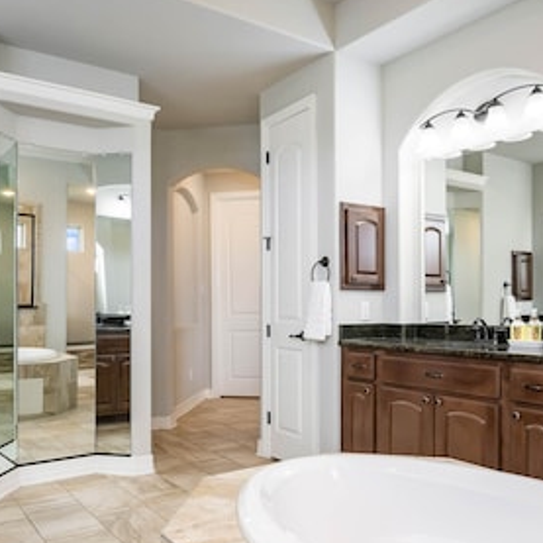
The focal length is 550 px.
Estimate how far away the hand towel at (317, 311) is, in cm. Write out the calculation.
Endpoints: (323, 280), (316, 342)
Actual span ~ 39.5 cm
Apparent span = sqrt((323 - 316)**2 + (342 - 280)**2) = 62 px
Depth = focal length * actual span / apparent span = 550 * 39.5 / 62 = 350.4 cm
